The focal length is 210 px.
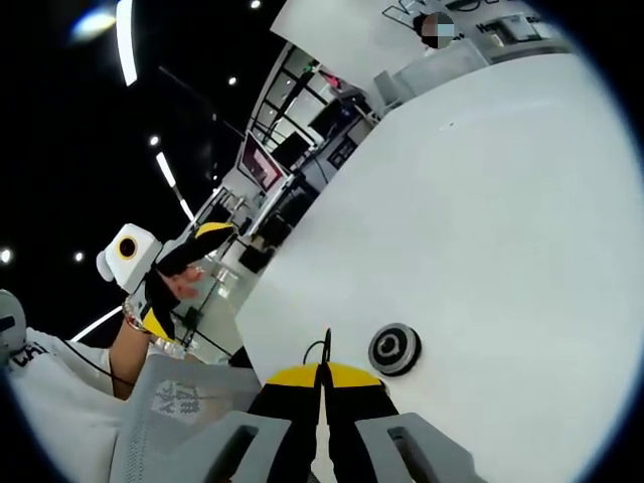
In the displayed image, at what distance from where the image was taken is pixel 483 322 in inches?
4.64

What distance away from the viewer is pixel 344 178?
622 mm

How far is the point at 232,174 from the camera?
4734 millimetres

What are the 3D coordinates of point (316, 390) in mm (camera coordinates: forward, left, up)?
(74, 3, -53)

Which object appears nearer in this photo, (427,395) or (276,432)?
(276,432)

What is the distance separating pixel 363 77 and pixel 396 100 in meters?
0.479

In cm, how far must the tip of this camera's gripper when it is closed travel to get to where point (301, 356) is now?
14.4

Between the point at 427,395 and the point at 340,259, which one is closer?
the point at 427,395

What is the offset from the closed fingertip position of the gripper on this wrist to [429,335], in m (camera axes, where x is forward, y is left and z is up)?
(0.023, -0.080, 0.000)

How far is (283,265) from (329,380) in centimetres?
45.9

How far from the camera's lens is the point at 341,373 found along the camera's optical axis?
8.7cm

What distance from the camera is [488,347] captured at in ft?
0.339

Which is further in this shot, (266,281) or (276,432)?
(266,281)

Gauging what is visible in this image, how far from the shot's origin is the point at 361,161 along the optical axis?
23.91 inches

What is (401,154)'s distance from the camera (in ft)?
1.350

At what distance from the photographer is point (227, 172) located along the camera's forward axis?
4.827 m

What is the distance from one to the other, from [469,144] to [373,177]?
0.236 m

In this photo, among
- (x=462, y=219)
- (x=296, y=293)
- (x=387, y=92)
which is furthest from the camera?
(x=387, y=92)

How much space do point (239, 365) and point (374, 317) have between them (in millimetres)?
895

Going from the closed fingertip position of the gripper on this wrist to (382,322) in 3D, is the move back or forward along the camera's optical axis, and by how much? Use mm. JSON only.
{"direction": "forward", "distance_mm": 69}

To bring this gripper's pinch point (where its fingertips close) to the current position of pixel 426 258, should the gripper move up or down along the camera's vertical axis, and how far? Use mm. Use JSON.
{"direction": "up", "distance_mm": 63}

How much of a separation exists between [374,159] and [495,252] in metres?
0.473

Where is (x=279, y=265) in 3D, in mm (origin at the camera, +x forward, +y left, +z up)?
(556, 119, -16)

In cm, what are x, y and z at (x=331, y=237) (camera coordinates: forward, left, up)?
(40.8, -1.4, 4.0)

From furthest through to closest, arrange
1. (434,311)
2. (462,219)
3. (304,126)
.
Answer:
(304,126) → (462,219) → (434,311)

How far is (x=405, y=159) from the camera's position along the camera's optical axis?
385mm

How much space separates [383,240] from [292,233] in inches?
16.84
